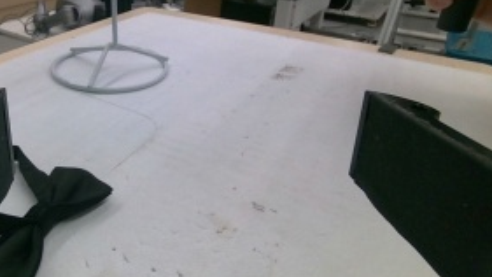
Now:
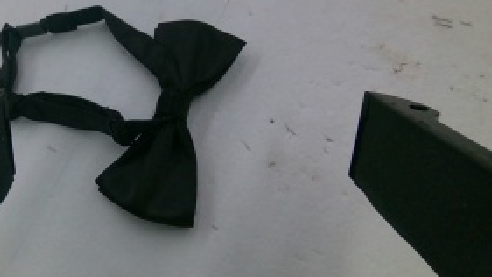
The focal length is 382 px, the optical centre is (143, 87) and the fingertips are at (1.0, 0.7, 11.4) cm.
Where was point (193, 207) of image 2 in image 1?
out of view
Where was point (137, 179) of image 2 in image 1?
out of view
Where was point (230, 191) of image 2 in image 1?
out of view
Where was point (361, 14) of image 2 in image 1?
[204, 192]
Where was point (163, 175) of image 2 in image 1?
[5, 265]
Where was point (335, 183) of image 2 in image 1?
out of view
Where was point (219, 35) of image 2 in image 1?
[96, 182]
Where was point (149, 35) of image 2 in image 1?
[46, 174]
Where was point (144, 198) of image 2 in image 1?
out of view
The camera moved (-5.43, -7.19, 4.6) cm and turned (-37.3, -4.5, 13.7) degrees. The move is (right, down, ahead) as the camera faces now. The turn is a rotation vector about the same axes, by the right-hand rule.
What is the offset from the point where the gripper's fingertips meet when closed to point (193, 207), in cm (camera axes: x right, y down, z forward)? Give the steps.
In image 1: out of view, so can't triangulate
Depth ≈ 16.0 cm
Right of the camera = (x - centre x) * depth / focal length = (193 - 143) * 16.0 / 382 = 2.1 cm
Down from the camera = (y - centre y) * depth / focal length = (207 - 87) * 16.0 / 382 = 5.0 cm
From the fingertips = (right, down, depth) - fingertips = (2.1, 5.0, 16.0) - (1.0, 0.7, 11.4) = (1.1, 4.3, 4.6) cm
Between the fingers? no
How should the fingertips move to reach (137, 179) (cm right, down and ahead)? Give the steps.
In image 1: out of view, so can't triangulate
Depth ≈ 16.6 cm
Right of the camera = (x - centre x) * depth / focal length = (137 - 143) * 16.6 / 382 = -0.3 cm
Down from the camera = (y - centre y) * depth / focal length = (179 - 87) * 16.6 / 382 = 4.0 cm
From the fingertips = (right, down, depth) - fingertips = (-0.3, 4.0, 16.6) - (1.0, 0.7, 11.4) = (-1.3, 3.3, 5.2) cm
Between the fingers? no
